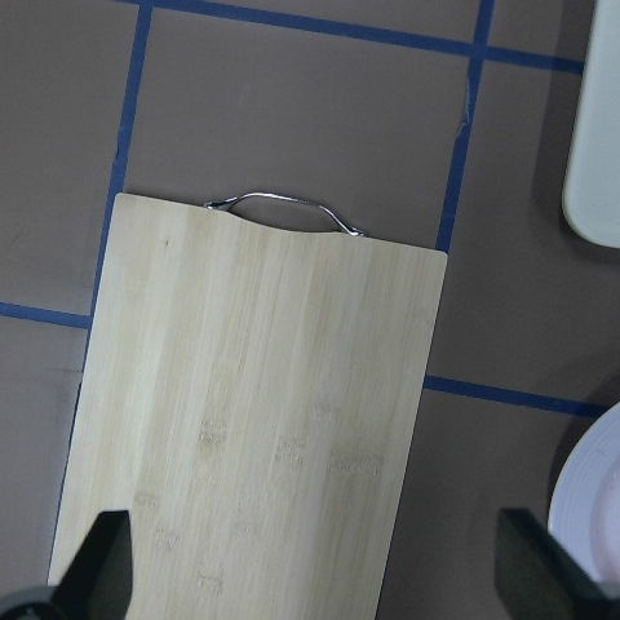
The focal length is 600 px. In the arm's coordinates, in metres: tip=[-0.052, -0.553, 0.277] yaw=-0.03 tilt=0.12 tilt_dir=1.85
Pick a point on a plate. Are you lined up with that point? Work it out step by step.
Plate: pixel (610, 516)
Where the gripper would land: (296, 390)
Offset right in the image ≈ 0.220 m
Offset up in the image ≈ -0.091 m
Image right, in the arm's axes = (cos(yaw), sin(yaw)) = (cos(-0.03), sin(-0.03)) = (1.000, -0.030)
Image up, in the arm's axes = (-sin(yaw), cos(yaw)) = (0.030, 1.000)
Move = offset right × image right + offset up × image up = 0.220 × (1.000, -0.030) + (-0.091) × (0.030, 1.000) = (0.217, -0.098) m
Target = tip + move = (-0.052, -0.553) + (0.217, -0.098) = (0.165, -0.651) m
Length of the move = √(0.217² + (-0.098)²) = 0.238 m
Lined up (within 0.02 m)? 0.238 ≥ 0.02, so no
